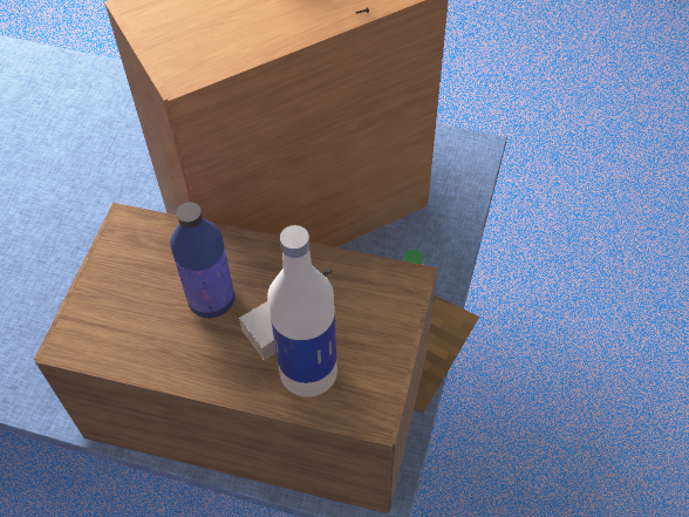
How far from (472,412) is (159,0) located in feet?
4.022

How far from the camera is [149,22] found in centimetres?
122.1

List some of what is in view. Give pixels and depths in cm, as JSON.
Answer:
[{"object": "bottle", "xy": [202, 263], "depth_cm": 111.6}]

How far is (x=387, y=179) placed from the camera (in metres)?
1.520

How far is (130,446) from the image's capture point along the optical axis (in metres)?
1.374

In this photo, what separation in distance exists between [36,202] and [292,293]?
34.38 inches

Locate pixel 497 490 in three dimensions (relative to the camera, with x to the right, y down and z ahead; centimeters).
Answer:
(33.6, 50.9, 196.9)

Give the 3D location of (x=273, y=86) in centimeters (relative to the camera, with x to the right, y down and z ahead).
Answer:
(-9.6, -23.3, 121.3)

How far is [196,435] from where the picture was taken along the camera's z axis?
1262mm

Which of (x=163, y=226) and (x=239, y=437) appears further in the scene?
(x=163, y=226)

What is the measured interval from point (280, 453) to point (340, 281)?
0.250 meters

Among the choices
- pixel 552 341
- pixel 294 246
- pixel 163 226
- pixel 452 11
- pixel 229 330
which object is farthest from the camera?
pixel 452 11

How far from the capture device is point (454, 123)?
2.582 m

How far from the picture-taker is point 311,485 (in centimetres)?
131.2

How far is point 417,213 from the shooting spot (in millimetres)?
1640

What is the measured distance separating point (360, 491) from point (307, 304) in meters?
0.409

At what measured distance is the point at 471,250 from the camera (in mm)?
1592

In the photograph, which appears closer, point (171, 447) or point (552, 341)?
point (171, 447)
